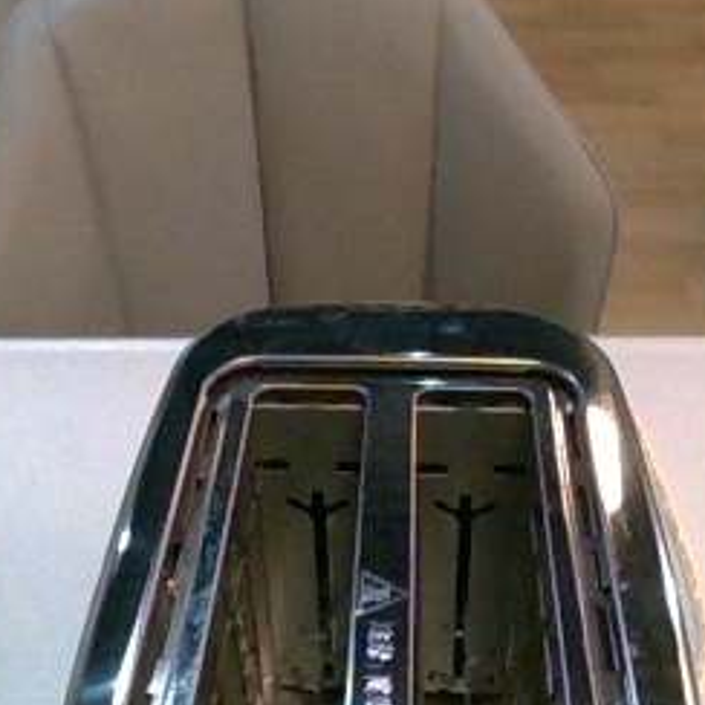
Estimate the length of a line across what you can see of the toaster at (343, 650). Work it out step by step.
Physical span ≈ 13.1 cm
Edge pixels: (82, 650), (691, 650)
Span in the image = 691 - 82 = 609 px
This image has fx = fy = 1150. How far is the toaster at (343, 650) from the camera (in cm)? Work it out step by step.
Depth = focal length · physical span / span in the image = 1150 · 13.1 / 609 = 24.7 cm
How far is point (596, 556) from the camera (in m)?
0.265
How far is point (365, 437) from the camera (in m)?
0.311
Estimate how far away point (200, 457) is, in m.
0.300
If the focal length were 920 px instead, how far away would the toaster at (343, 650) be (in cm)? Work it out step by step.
Depth = focal length · physical span / span in the image = 920 · 13.1 / 609 = 19.8 cm
